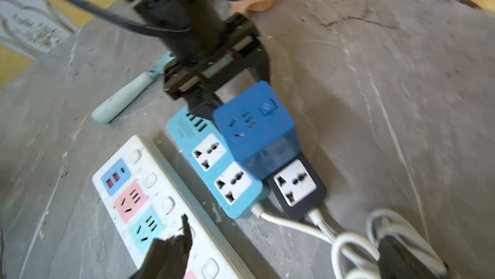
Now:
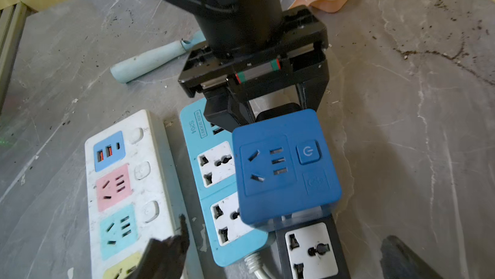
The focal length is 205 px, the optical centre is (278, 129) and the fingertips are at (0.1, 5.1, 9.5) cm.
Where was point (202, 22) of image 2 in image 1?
[170, 44]
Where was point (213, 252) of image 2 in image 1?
[226, 212]
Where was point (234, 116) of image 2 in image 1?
[211, 105]
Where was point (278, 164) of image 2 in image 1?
[250, 121]
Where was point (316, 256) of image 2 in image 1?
[299, 183]
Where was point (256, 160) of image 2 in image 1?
[234, 124]
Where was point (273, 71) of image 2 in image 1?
[229, 63]
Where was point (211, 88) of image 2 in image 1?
[188, 91]
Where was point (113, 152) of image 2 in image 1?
[120, 176]
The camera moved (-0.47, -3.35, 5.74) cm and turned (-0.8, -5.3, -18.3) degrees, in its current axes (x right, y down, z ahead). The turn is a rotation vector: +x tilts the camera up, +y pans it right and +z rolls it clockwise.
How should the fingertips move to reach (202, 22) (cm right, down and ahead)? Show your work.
Match in image 1: (170, 44)
Lens distortion: small, but non-square pixels can throw off triangulation
Depth by eye ≈ 12.5 cm
Right of the camera ≈ -4.7 cm
Down from the camera ≈ -6.1 cm
Offset = (right, down, depth) - fingertips = (-4.7, -6.1, 12.5) - (0.1, 5.1, 9.5) = (-4.8, -11.2, 3.0) cm
Between the fingers? no
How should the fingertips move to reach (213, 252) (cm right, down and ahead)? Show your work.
Match in image 1: (226, 212)
Lens distortion: small
Corrected for the turn = (226, 212) rotated by (0.8, 5.3, 18.3) degrees = (224, 190)
Shift in y = 190 - 252 = -62 px
Pixels from centre = 190 - 129 = 61 px
Depth = (focal length · move down - pixels from centre · move ahead) / shift = (205 · (-3.35) - 61 · 5.74) / (-62) = (-686.75 - 350.14) / (-62) = -1036.89 / (-62) = 16.7 cm
Right of the camera ≈ -5.4 cm
Down from the camera ≈ 9.3 cm
Offset = (right, down, depth) - fingertips = (-5.4, 9.3, 16.7) - (0.1, 5.1, 9.5) = (-5.5, 4.2, 7.2) cm
Between the fingers? no
